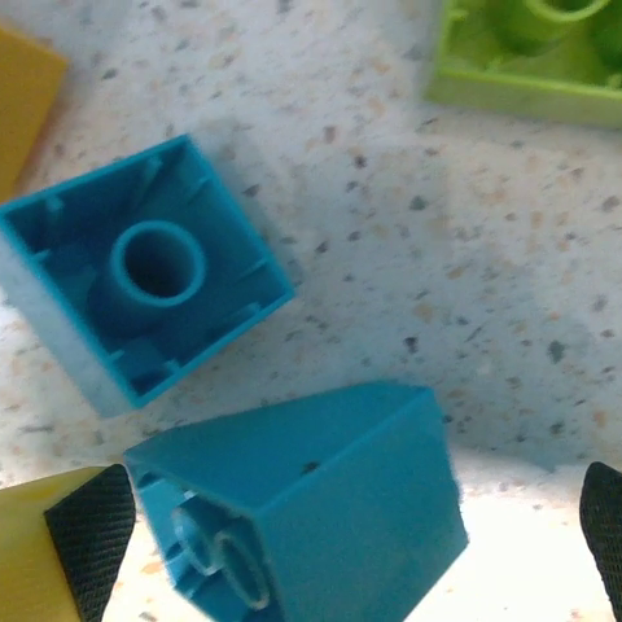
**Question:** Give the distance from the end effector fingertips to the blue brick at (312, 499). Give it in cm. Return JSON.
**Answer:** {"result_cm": 2.7}

